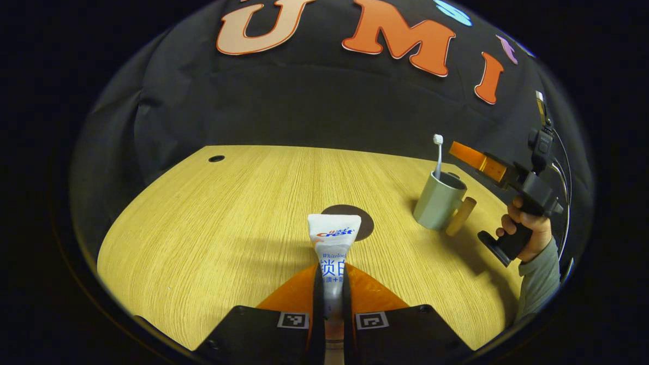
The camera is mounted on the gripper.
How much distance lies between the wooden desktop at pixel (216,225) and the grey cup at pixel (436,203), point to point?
0.355 m.
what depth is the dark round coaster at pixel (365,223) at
0.267 m.
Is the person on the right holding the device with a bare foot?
No, with a hand.
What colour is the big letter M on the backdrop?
The big letter M is orange.
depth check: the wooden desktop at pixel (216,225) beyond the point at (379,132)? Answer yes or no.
No.
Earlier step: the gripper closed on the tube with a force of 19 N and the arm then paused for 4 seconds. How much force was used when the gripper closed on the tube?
The gripper closed with a force of 19 N.
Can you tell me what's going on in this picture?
A gripper holds a tube of Crest toothpaste over a wooden table, while a person on the right holds another handheld gripper near a mug with a toothbrush in it, in front of a dark backdrop with colourful letters.
